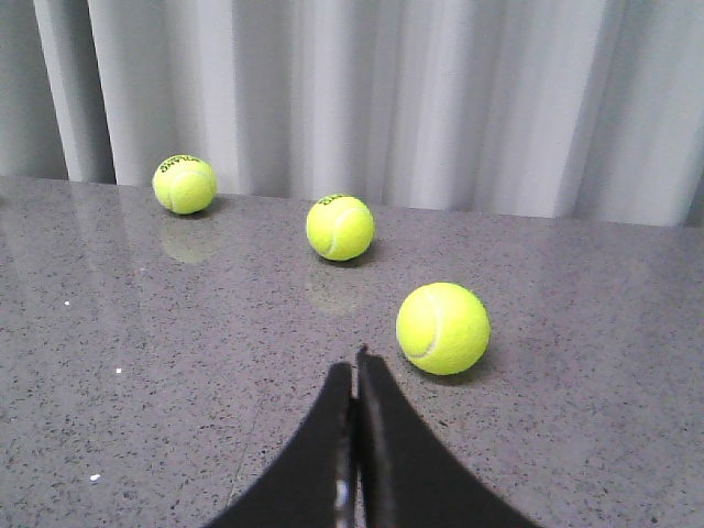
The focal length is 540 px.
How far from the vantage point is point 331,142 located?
2.158 feet

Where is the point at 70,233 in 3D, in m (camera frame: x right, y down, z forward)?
(-0.291, -0.018, 0.573)

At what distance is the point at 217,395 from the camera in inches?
14.56

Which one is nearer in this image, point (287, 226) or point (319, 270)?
point (319, 270)

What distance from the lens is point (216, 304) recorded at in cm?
46.7

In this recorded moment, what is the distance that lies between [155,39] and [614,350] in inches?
23.05

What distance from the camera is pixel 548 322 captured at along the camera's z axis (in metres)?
0.466

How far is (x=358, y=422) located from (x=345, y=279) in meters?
0.425

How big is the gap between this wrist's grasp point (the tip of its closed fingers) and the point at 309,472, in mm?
44

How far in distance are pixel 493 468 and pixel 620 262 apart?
0.340 metres

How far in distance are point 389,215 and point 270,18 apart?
0.262m

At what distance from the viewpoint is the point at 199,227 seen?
1.976 feet

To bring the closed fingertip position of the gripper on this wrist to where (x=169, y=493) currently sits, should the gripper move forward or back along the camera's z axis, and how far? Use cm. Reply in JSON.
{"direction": "forward", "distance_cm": 18.6}

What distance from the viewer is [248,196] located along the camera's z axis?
687 mm

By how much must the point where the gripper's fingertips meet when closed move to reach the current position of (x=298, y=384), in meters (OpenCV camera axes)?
(-0.038, 0.062, 0.267)

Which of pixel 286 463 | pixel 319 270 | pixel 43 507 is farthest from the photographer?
pixel 319 270

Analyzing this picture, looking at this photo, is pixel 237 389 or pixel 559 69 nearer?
pixel 237 389

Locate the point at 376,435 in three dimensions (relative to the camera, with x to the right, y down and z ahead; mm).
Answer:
(4, 28, 84)

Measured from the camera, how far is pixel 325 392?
0.321ft

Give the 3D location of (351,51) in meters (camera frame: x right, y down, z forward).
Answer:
(0.003, -0.223, 0.606)

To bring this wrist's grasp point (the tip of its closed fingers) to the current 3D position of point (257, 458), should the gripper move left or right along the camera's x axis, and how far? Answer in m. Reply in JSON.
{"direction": "left", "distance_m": 0.057}

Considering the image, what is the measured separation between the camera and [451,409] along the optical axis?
36.8 cm

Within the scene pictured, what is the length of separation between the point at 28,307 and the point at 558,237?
53.9 cm

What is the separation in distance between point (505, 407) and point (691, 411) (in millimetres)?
130

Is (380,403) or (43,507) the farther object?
(43,507)

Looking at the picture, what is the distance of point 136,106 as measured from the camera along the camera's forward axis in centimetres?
66.4

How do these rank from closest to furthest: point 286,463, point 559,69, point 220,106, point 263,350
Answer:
1. point 286,463
2. point 263,350
3. point 559,69
4. point 220,106
